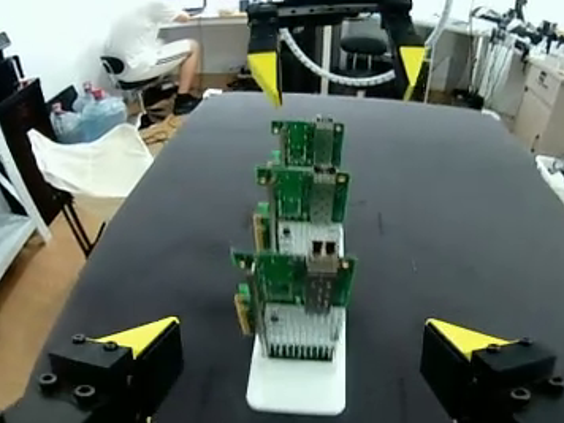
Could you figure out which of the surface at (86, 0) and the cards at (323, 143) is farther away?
It's the surface at (86, 0).
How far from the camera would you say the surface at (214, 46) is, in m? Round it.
I'd estimate 2.79 m.
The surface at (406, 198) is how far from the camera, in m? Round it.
Approximately 0.43 m.
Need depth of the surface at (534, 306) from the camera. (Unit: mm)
286 mm, roughly.
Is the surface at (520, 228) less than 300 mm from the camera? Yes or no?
no
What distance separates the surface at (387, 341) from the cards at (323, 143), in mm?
Straight line: 190 mm.
